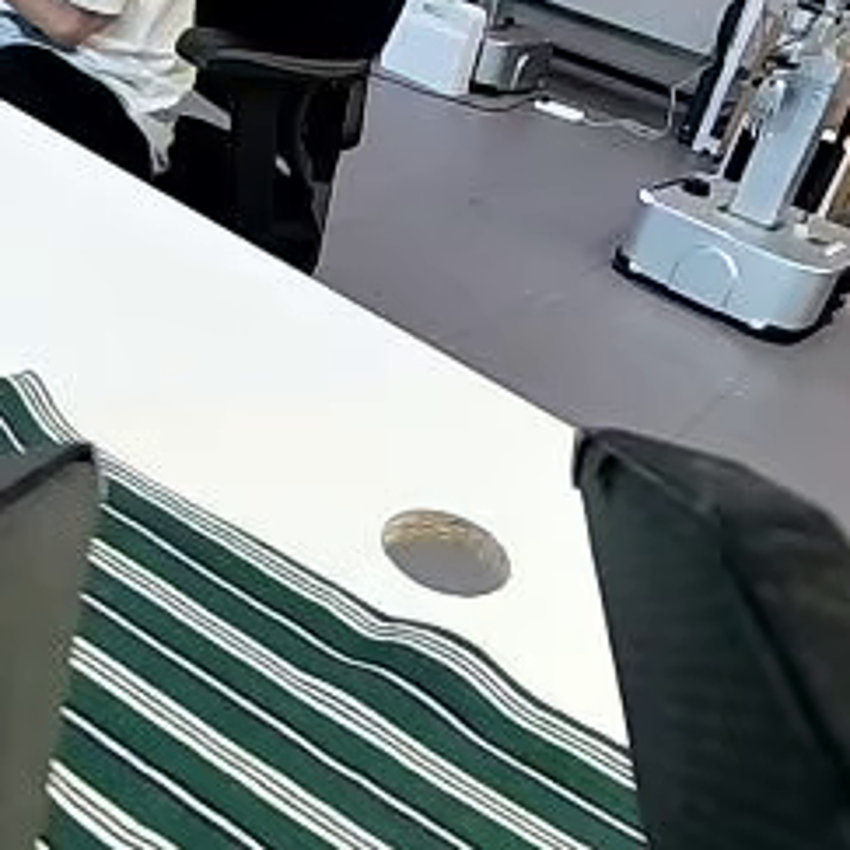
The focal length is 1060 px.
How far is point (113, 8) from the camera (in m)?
1.189
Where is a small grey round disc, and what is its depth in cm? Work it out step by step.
Pixel: (442, 550)
Edges: (383, 528), (510, 579)
Size in pixels = √((510 - 383)² + (579 - 528)²) = 137 px
Actual size ≈ 5.0 cm
Distance from the camera = focal length · actual size / size in pixels = 1060 · 5.0 / 137 = 38.7 cm
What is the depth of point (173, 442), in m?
0.412
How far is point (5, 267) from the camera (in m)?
0.500
